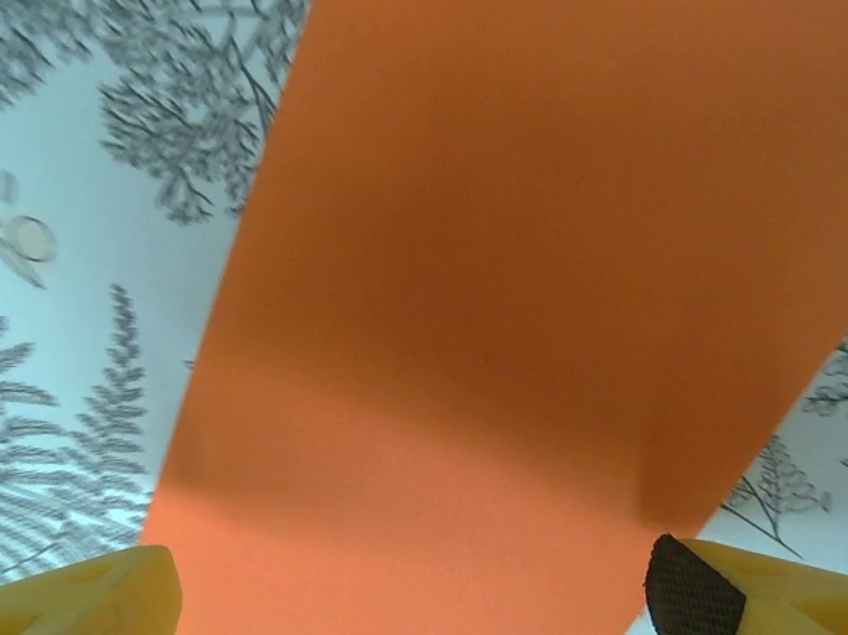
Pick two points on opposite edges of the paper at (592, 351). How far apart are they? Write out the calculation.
Real size: about 10.6 cm
Edge pixels: (199, 351), (831, 351)
Size in the image = 831 - 199 = 632 px
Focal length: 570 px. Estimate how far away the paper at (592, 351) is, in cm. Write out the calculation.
Distance = focal length * real size / size in the image = 570 * 10.6 / 632 = 9.6 cm
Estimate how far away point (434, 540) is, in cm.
10.9
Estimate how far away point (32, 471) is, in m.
0.110
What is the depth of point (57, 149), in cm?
9.0
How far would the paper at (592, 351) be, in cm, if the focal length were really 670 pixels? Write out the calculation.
Distance = focal length * real size / size in the image = 670 * 10.6 / 632 = 11.2 cm
